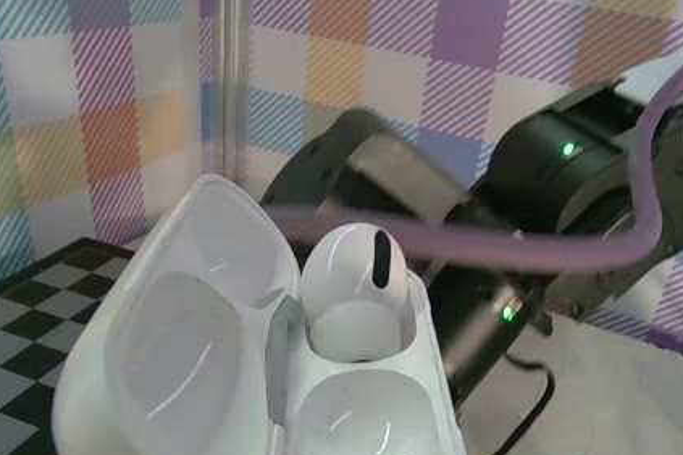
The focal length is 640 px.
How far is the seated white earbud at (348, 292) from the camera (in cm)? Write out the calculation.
Physical size ~ 1.4 cm
Endpoints: (300, 297), (407, 288)
Size in the image = sqrt((407 - 300)**2 + (297 - 288)**2) = 107 px
Depth = focal length * physical size / size in the image = 640 * 1.4 / 107 = 8.4 cm
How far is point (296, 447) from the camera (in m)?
0.064
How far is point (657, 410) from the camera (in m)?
0.629
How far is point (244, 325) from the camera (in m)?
0.074
